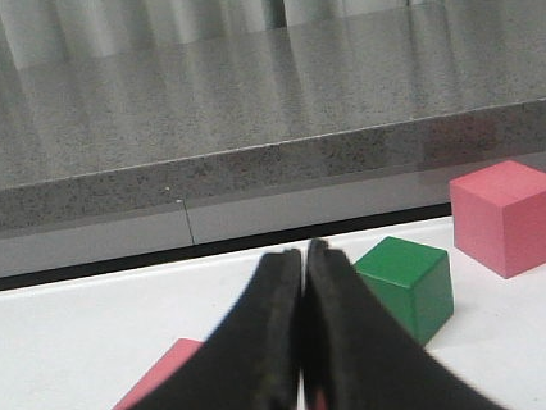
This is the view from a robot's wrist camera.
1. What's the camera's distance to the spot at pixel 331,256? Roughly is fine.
From the viewpoint of this photo, the spot at pixel 331,256 is 5 inches away.
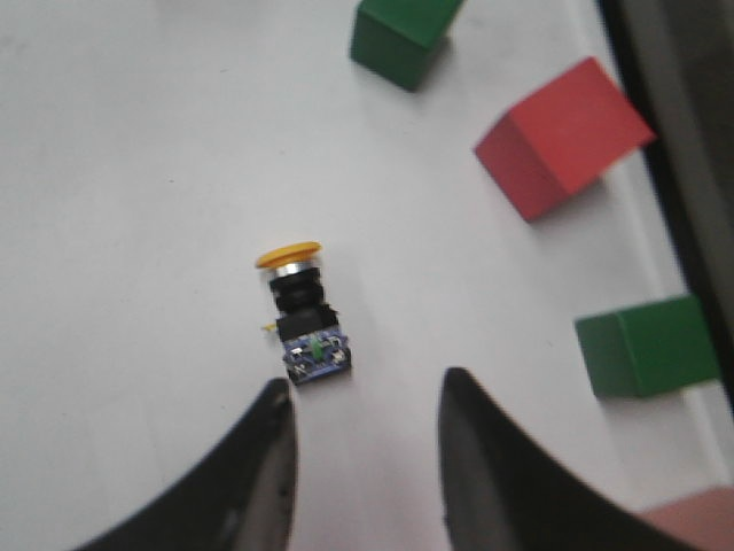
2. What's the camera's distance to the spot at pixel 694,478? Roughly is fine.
From the viewpoint of this photo, the spot at pixel 694,478 is 13 inches away.
